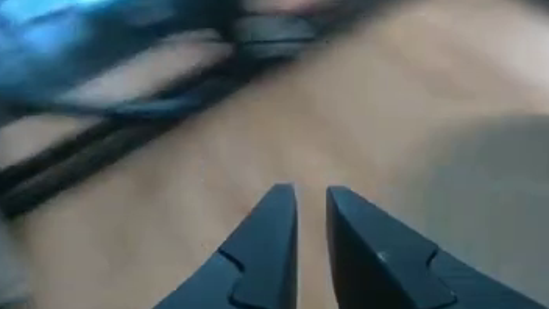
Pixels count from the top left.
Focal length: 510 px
Q1. Work out how far the spot at column 58, row 150 is from the camera's viewpoint. Report lengths in inches.
A1. roughly 26.8 inches

Q2. Is it the spot at column 276, row 89 or the spot at column 368, row 145 that's closer to the camera?
A2. the spot at column 368, row 145

Q3. Is it the spot at column 336, row 134 or the spot at column 343, row 35 that's closer to the camera?
A3. the spot at column 336, row 134

Q4. Could you tell me how far apart the spot at column 343, row 35 and the spot at column 145, row 291 really are? Report lengths in inches.
A4. roughly 17.0 inches

Q5. Depth to the spot at column 113, row 217, please. Report lengths in inches.
A5. roughly 23.6 inches

Q6. What's the camera's distance to the spot at column 145, row 291? Report lengths in inches.
A6. roughly 20.7 inches

